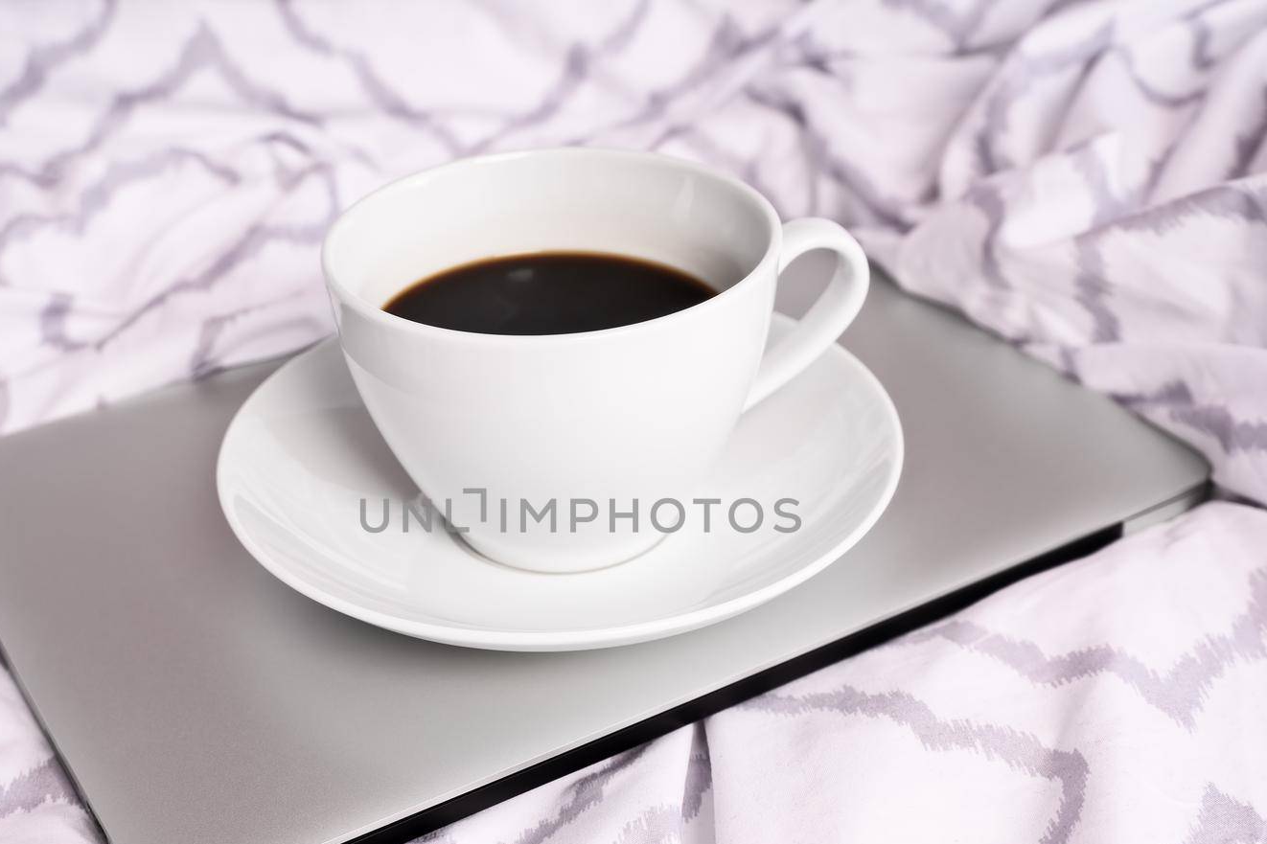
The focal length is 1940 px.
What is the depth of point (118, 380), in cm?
54.6
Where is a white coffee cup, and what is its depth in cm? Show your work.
Position in the image: (585, 378)
Edge pixels: (355, 383), (865, 286)
Size in the image = √((865 − 355)² + (383 − 286)²) = 519 px
Real size ≈ 11.6 cm
Distance = focal length × real size / size in the image = 1940 × 11.6 / 519 = 43.4 cm
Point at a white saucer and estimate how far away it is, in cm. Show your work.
Position in the image: (528, 610)
Edge pixels: (229, 518), (883, 509)
Size in the image = √((883 − 229)² + (518 − 509)²) = 654 px
Real size ≈ 15.2 cm
Distance = focal length × real size / size in the image = 1940 × 15.2 / 654 = 45.1 cm
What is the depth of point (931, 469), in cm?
48.8
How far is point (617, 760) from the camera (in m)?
0.43
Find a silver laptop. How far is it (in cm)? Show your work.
Position in the image: (413, 723)
Edge pixels: (27, 696), (1205, 475)
Size in the image = √((1205 − 27)² + (696 − 475)²) = 1199 px
Real size ≈ 27.5 cm
Distance = focal length × real size / size in the image = 1940 × 27.5 / 1199 = 44.5 cm
